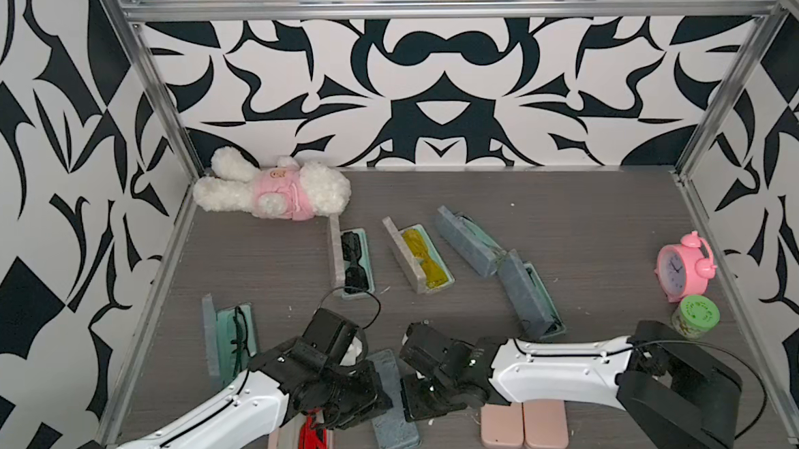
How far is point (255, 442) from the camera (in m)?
0.567
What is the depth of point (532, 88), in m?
1.111
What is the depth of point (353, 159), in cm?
124.3
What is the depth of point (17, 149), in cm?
72.2
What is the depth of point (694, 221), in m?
1.178
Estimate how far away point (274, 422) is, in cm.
58.0
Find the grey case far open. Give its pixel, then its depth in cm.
(486, 255), 98.1 cm
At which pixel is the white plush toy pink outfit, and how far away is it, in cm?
(299, 192), 106.9 cm
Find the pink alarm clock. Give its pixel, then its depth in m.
(684, 269), 0.944 m
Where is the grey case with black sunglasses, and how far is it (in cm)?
(352, 271), 103.0 cm
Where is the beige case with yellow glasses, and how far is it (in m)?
(420, 259), 1.050 m
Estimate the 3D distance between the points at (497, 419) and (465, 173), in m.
0.622
